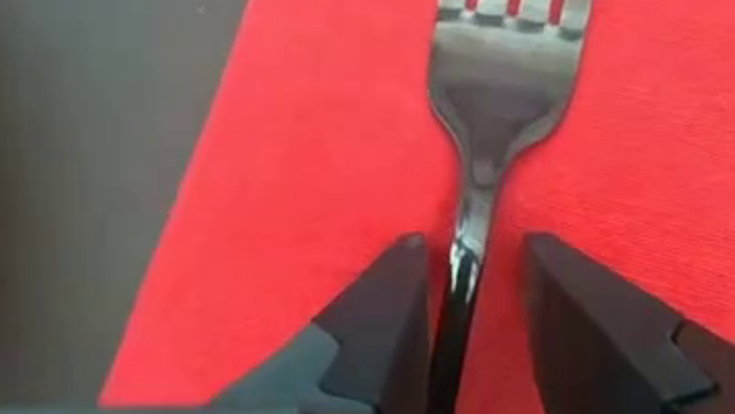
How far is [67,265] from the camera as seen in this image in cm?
12.2

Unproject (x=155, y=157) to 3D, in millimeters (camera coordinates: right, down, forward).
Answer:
(-37, -9, 122)

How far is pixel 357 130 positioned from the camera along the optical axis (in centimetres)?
11.4

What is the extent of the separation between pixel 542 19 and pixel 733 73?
0.033 meters

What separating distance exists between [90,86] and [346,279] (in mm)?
60

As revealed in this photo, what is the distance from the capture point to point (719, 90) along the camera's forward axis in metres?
0.106

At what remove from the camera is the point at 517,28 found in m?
0.109

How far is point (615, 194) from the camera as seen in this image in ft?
0.348

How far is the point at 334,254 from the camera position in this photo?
0.111 meters

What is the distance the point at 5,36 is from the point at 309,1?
0.190 ft

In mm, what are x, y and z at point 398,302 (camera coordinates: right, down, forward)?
(4, 11, 78)

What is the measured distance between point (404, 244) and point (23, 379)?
2.79 inches

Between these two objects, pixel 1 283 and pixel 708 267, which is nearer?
pixel 708 267

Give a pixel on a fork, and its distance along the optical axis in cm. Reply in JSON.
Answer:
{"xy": [515, 30], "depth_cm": 11.0}

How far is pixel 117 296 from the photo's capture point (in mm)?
120

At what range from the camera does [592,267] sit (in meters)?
0.087
